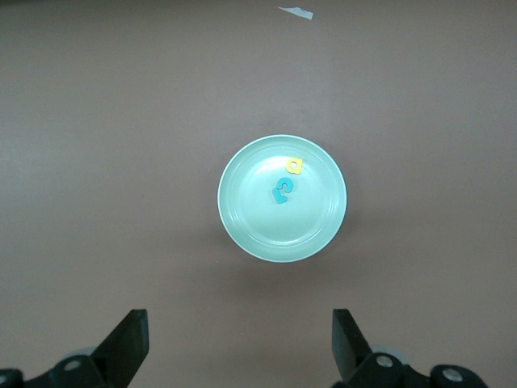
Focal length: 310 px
Vertically, in the gripper's view, how far is the green plate near 283,204 from the jaws' center line? -> According to the wrist camera, the green plate near 283,204 sits relative to the claw's center line at 0.022 metres up.
The gripper must shift which way to line up with the green plate near 283,204, left or right? -> Aligning the TCP with the green plate near 283,204 requires a shift to the right.
Along the tool's pointing axis, how far past the tip is the green plate near 283,204? -> Measured along the approach axis, the fingertips are short of the green plate near 283,204 by 0.341 metres.
